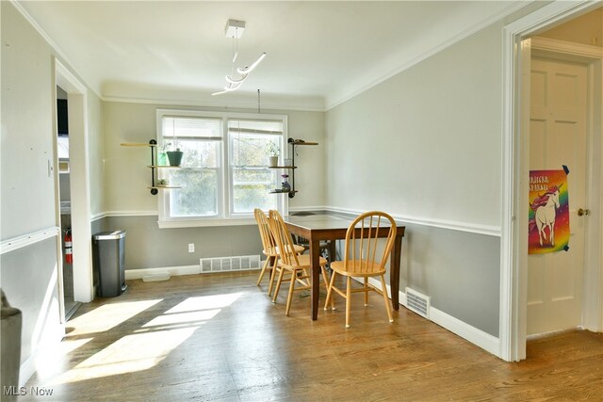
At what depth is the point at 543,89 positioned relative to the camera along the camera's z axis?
2.47m

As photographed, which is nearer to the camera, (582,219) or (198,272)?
(582,219)

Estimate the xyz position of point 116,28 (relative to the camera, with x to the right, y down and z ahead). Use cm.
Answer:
(-147, -137, 270)

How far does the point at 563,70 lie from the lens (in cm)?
253

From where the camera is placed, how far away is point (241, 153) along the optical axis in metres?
4.62

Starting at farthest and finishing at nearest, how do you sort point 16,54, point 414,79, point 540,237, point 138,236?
point 138,236 → point 414,79 → point 540,237 → point 16,54

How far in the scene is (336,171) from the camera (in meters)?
4.66

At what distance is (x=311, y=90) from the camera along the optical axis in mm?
4535

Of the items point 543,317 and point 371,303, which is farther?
point 371,303

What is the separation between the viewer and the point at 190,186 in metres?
4.45

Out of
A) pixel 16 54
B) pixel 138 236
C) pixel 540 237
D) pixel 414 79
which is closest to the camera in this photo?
pixel 16 54

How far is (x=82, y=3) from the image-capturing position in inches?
90.7

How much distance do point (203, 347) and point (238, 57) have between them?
2.63 meters

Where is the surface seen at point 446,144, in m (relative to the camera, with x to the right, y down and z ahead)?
(1.15, -0.45, 2.70)

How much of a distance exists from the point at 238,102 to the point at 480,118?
10.3 ft

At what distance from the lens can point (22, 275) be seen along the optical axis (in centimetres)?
197

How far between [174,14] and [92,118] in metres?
1.88

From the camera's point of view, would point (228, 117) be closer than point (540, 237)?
No

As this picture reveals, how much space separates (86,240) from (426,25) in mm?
3671

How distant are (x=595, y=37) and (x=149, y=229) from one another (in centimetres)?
477

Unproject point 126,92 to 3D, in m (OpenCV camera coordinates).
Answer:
(-2.15, -1.33, 4.16)

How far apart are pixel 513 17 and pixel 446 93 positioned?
671 mm

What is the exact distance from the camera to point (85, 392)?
1.87 meters
